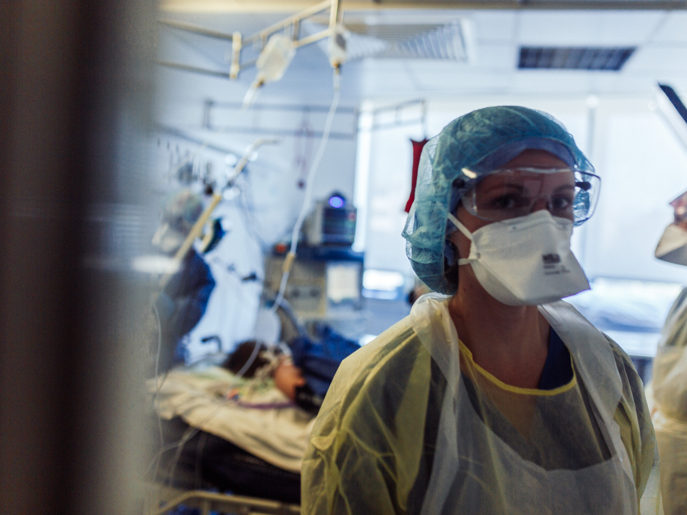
The straight-line distance between the iv tubing at <308, 193> and the white n95 respirator mask at <525, 259> is 144.7cm.
Relative to the camera, the iv tubing at <308, 193> sits at a depth of 216.9cm.
Between the spot at pixel <577, 395> and the spot at pixel <104, 105>, the one closer to the camera is the spot at pixel <104, 105>.
Comparing how far the spot at pixel <109, 26> and the white n95 respirator mask at <525, 259> are from the camera, the farther is the white n95 respirator mask at <525, 259>.
From where the picture was taken, the hair net at <478, 159> is about 81.8cm away.
The spot at pixel <550, 345> has a depth from the camera of 86.1cm.
From the spot at pixel <104, 105> to the hair net at <478, 159> it is 50.1cm.
